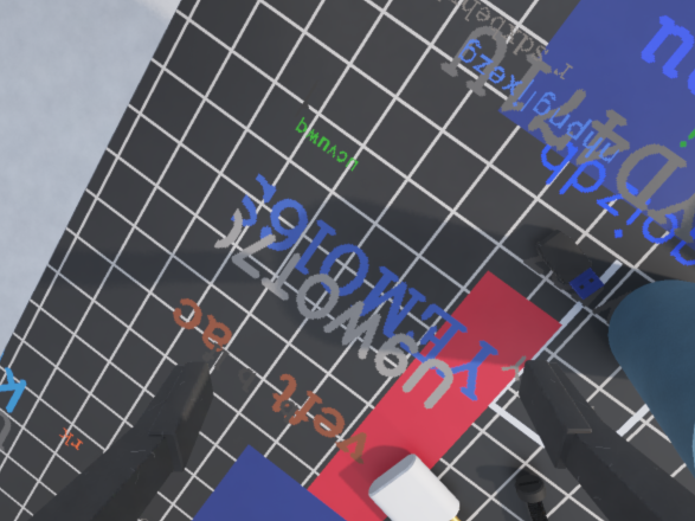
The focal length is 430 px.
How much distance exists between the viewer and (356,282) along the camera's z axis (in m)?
0.23

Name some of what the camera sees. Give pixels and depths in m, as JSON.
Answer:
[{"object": "plug", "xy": [416, 500], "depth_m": 0.235}, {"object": "USB stick", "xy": [568, 263], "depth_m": 0.202}, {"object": "bolt", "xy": [534, 496], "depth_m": 0.220}, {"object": "cup", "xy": [684, 373], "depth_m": 0.135}]

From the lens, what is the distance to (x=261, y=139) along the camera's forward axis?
0.23 metres

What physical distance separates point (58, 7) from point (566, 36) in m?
1.48

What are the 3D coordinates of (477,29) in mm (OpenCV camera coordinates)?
(62, -111, 202)

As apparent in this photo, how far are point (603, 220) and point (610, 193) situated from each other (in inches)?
0.52

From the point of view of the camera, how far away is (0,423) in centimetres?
30.3

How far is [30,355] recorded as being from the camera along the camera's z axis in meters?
0.29

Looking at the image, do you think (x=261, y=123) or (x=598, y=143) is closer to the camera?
(x=598, y=143)

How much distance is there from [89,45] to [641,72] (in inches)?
55.86

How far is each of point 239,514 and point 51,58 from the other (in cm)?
143.5

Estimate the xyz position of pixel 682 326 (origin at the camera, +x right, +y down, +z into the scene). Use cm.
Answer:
(12.1, 2.4, 15.1)

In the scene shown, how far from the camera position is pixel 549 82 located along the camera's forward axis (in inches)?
7.85

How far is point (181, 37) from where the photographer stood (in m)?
0.23

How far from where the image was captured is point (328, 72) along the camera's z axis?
21.9 cm

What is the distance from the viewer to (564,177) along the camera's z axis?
20.5cm

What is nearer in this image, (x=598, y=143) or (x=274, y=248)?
(x=598, y=143)
